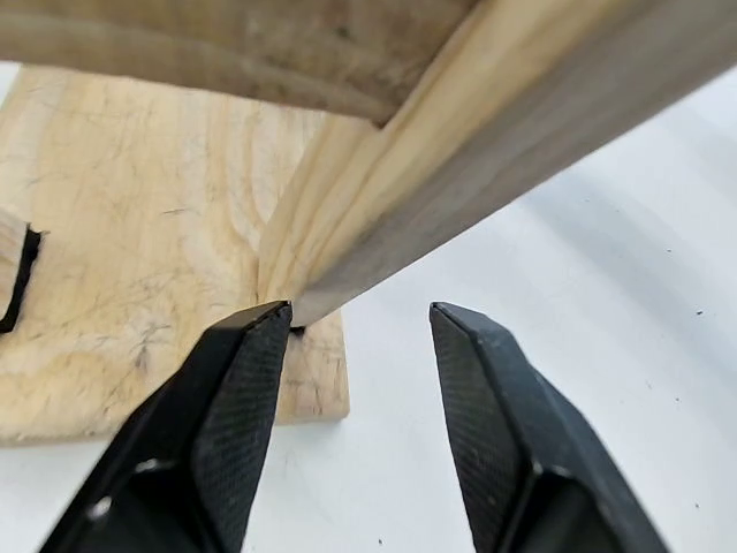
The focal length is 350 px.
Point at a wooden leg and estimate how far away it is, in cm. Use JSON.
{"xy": [538, 81], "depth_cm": 4.3}
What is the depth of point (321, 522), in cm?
12.8
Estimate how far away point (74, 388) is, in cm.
11.5
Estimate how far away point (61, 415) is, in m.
0.112
